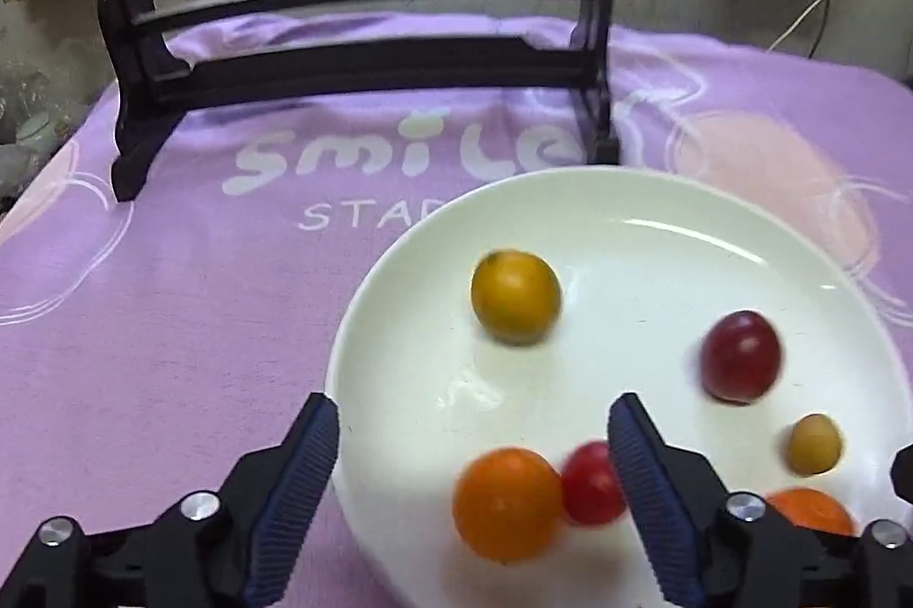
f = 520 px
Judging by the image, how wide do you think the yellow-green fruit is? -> 38 mm.
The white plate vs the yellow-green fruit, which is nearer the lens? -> The yellow-green fruit.
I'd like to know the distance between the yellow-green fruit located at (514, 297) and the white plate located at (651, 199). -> 113 mm.
